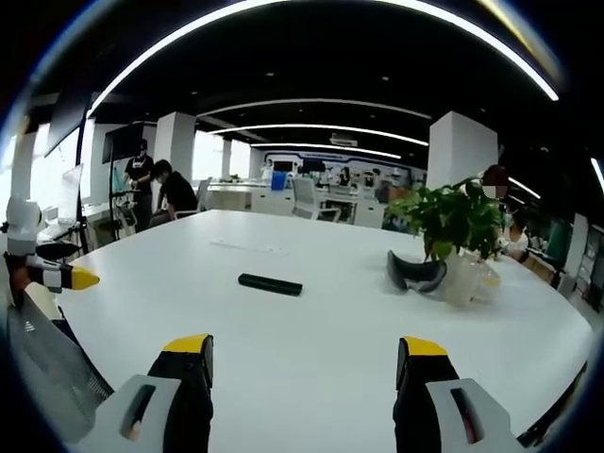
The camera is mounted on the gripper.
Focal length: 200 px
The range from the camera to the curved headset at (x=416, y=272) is 18.8 inches.
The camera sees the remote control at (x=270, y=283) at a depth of 17.3 inches.
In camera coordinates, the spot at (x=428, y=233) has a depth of 18.6 inches.
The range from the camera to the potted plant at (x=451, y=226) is 15.8 inches.
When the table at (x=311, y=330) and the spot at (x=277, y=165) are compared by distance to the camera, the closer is the table at (x=311, y=330).
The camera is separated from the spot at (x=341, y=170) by 179.3 inches.
